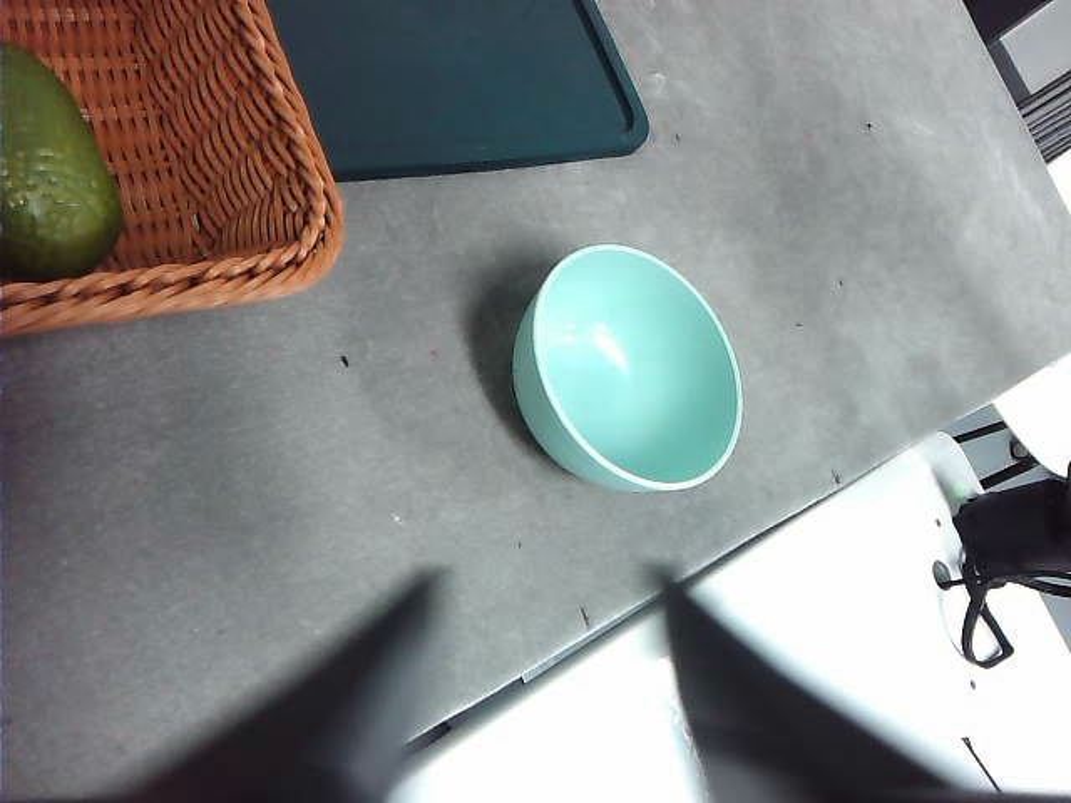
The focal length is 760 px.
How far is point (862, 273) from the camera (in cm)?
59.1
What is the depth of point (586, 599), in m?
0.357
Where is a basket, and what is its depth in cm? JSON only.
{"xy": [184, 87], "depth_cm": 30.4}
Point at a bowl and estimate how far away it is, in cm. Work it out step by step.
Position in the image: (626, 375)
Endpoints: (526, 311), (735, 440)
Size in the image = √((735 - 526)² + (440 - 311)²) = 246 px
True size ≈ 12.0 cm
Depth = focal length · true size / size in the image = 760 · 12.0 / 246 = 37.1 cm
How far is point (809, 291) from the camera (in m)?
0.543
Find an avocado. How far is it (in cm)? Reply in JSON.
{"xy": [61, 213], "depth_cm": 23.3}
